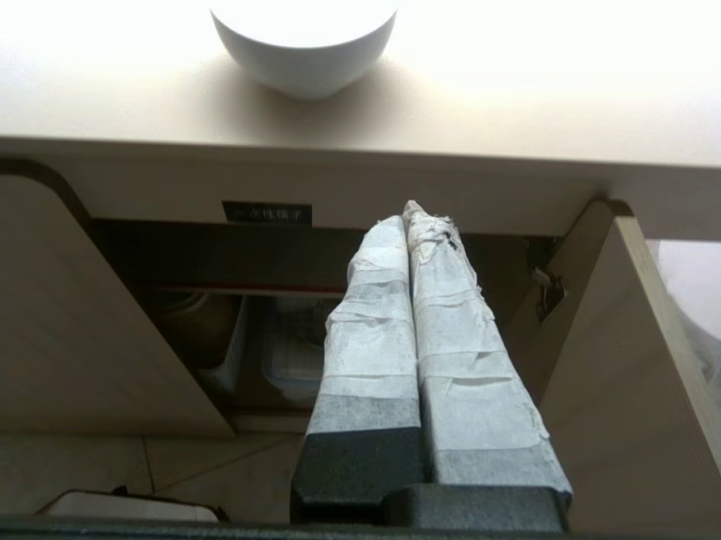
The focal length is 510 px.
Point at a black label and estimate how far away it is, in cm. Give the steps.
Position in the image: (266, 212)
Edge pixels: (224, 212), (312, 216)
Span in pixels = sqrt((312 - 224)**2 + (216 - 212)**2) = 88 px
Actual span ~ 7.0 cm
Depth = focal length * actual span / span in pixels = 510 * 7.0 / 88 = 40.6 cm
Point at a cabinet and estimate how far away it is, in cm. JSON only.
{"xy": [204, 309], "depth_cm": 87.3}
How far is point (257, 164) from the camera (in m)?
0.345
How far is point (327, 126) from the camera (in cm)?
32.8
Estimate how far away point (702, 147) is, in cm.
33.4
